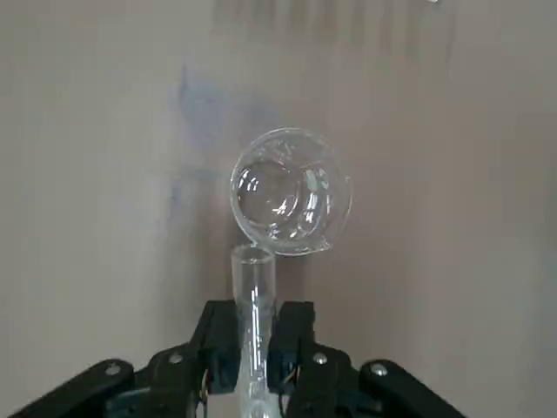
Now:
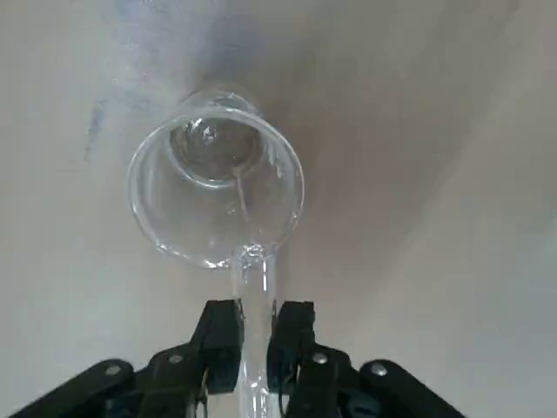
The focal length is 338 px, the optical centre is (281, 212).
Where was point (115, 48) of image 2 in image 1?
[187, 140]
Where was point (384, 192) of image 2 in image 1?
[406, 206]
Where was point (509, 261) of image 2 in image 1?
[539, 248]
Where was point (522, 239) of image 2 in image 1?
[540, 224]
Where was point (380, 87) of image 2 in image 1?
[376, 128]
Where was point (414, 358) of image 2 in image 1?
[498, 374]
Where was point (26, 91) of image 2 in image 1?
[127, 183]
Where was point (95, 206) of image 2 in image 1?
[178, 266]
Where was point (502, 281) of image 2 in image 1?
[543, 270]
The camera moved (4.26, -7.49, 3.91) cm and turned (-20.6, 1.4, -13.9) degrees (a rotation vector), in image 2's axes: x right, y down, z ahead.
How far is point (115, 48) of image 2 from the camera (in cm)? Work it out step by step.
Same point in image 1: (187, 140)
Lens distortion: small
With the camera's turn undone = (187, 140) rotated by (20.6, -1.4, 13.9) degrees = (201, -32)
Disparity in x = 201 − 115 = 86 px
Pixels from centre = 201 − 281 = -80 px
Depth = (focal length × move right − pixels from centre × move ahead) / disparity = (338 × 4.26 − (-80) × 3.91) / 86 = (1439.88 − (-312.8)) / 86 = 1752.68 / 86 = 20.4 cm
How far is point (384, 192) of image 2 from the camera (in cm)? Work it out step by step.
Same point in image 1: (406, 206)
Lens distortion: small
With the camera's turn undone = (406, 206) rotated by (20.6, -1.4, 13.9) degrees = (416, 112)
Disparity in y = 112 − 192 = -80 px
Pixels from centre = 112 − 212 = -100 px
Depth = (focal length × move down − pixels from centre × move ahead) / disparity = (338 × (-7.49) − (-100) × 3.91) / (-80) = (-2531.62 − (-391)) / (-80) = -2140.62 / (-80) = 26.8 cm
